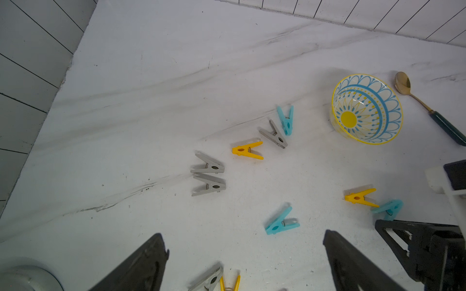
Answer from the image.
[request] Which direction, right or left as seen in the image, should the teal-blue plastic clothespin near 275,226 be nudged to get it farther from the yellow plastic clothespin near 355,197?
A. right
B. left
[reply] B
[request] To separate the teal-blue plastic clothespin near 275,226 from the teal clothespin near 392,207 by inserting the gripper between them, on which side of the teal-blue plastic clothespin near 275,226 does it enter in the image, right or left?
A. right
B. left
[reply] A
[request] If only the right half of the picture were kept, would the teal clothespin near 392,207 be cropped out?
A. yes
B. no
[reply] B
